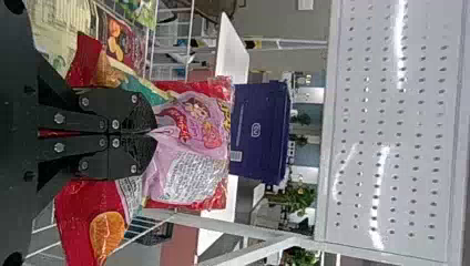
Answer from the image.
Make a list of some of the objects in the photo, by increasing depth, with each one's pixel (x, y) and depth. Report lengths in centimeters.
1. white perforated metal panel: [388, 185], 35.3 cm
2. dark blue box: [259, 121], 125.7 cm
3. green potted plant: [299, 198], 799.8 cm
4. green potted plant: [303, 119], 861.1 cm
5. green potted plant: [300, 141], 866.4 cm

